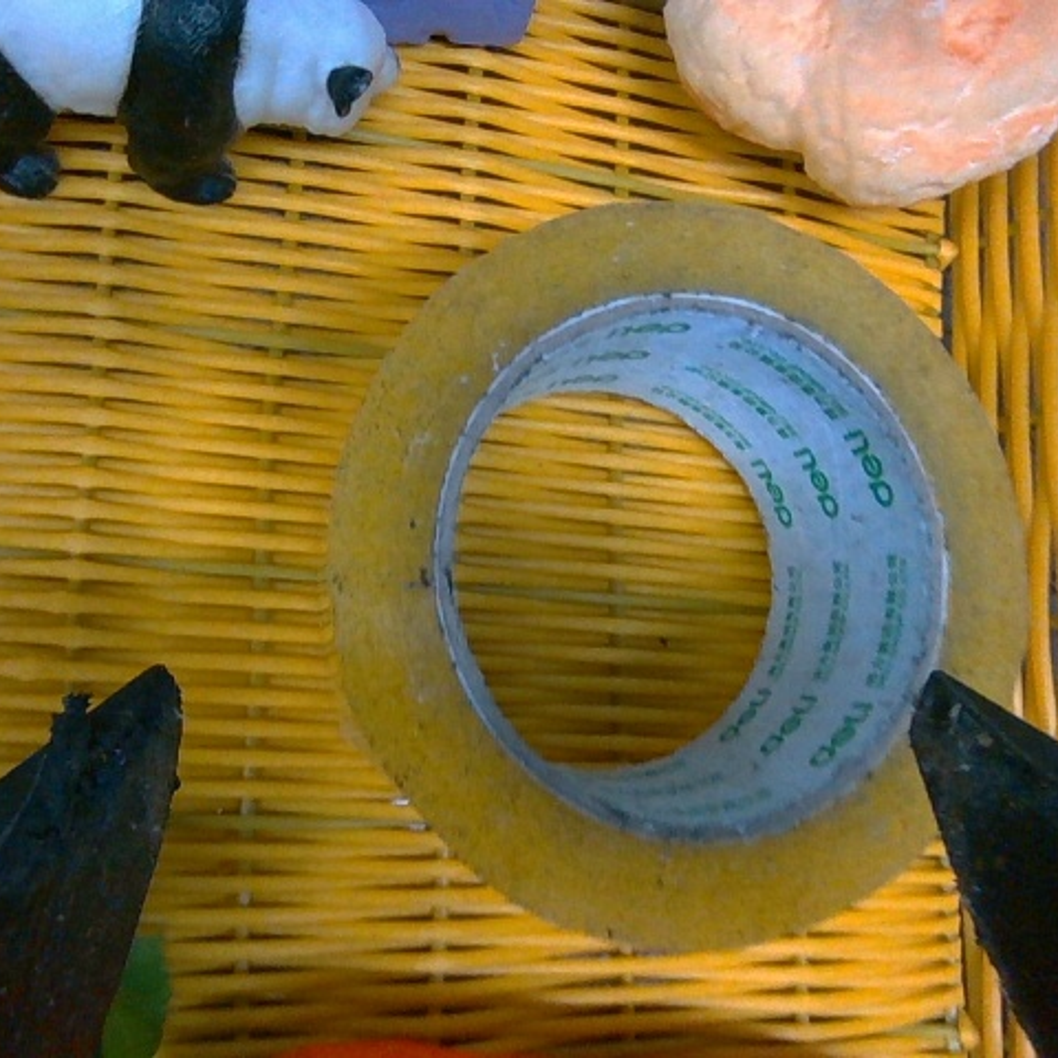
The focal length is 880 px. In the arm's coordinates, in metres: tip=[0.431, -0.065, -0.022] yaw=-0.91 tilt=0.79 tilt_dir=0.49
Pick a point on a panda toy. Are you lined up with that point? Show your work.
Panda toy: pixel (190, 71)
Spot straight below the gripper: (508, 711)
Offset right in the picture ~ -0.051 m
Offset up in the picture ~ 0.094 m
Picture right, in the arm's axes = (cos(yaw), sin(yaw)) = (cos(-0.91), sin(-0.91)) = (0.614, -0.790)
Picture up, in the arm's axes = (-sin(yaw), cos(yaw)) = (0.790, 0.614)
Move = offset right * picture right + offset up * picture up = -0.051 * (0.614, -0.790) + 0.094 * (0.790, 0.614) = (0.043, 0.098) m
New position = tip + move = (0.431, -0.065) + (0.043, 0.098) = (0.474, 0.033) m
Length of the move = sqrt(0.043**2 + 0.098**2) = 0.107 m
Lined up (within 0.02 m)? 0.107 >= 0.02, so no
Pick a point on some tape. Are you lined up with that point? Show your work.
Tape: pixel (710, 314)
Spot straight below the gripper: (508, 711)
Offset right in the picture ~ 0.029 m
Offset up in the picture ~ 0.060 m
Picture right, in the arm's axes = (cos(yaw), sin(yaw)) = (cos(-0.91), sin(-0.91)) = (0.614, -0.790)
Picture up, in the arm's axes = (-sin(yaw), cos(yaw)) = (0.790, 0.614)
Move = offset right * picture right + offset up * picture up = 0.029 * (0.614, -0.790) + 0.060 * (0.790, 0.614) = (0.065, 0.014) m
New position = tip + move = (0.431, -0.065) + (0.065, 0.014) = (0.496, -0.051) m
Length of the move = sqrt(0.065**2 + 0.014**2) = 0.066 m
Lined up (within 0.02 m)? 0.066 >= 0.02, so no
